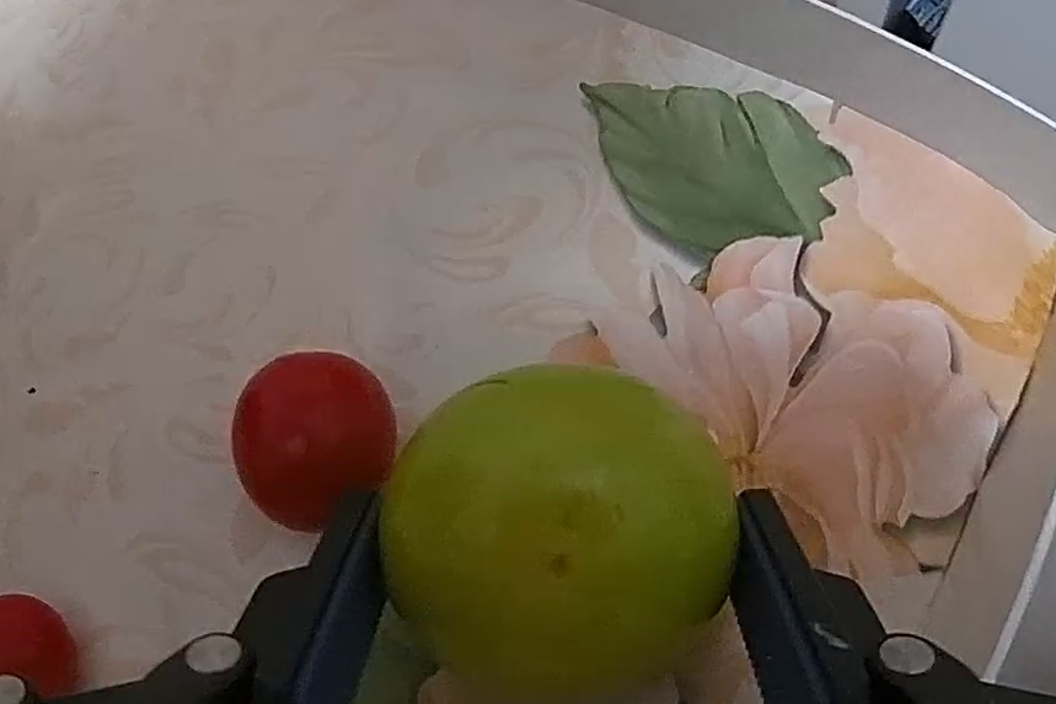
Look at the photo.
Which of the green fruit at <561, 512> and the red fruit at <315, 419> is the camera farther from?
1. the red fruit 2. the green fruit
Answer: 1
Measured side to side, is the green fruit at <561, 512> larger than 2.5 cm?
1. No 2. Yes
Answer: 2
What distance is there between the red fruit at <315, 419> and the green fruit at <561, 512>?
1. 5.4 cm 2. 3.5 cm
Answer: 1
